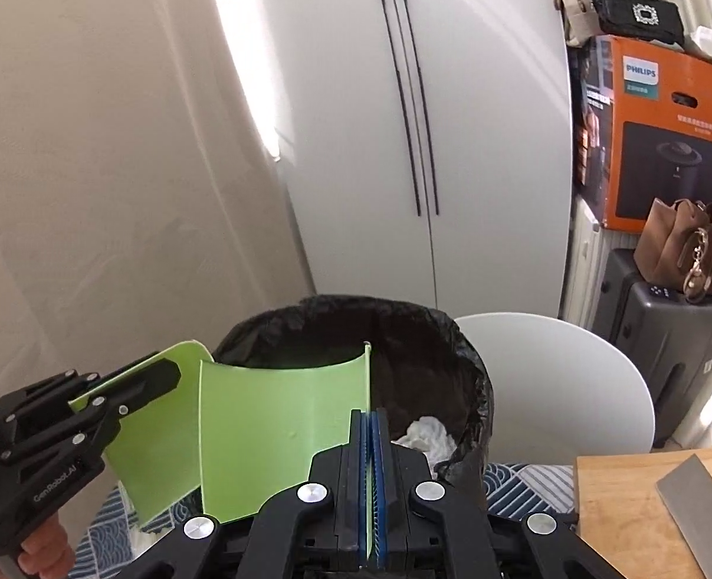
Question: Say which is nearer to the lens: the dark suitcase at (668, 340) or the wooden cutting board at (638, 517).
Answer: the wooden cutting board

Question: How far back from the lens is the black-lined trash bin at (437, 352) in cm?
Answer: 30.5 cm

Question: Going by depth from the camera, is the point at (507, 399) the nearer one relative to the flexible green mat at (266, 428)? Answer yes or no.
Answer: no

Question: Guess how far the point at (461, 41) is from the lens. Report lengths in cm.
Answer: 86.5 cm

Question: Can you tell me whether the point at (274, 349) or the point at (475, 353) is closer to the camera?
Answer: the point at (475, 353)

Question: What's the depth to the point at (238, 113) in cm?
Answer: 100.8 cm

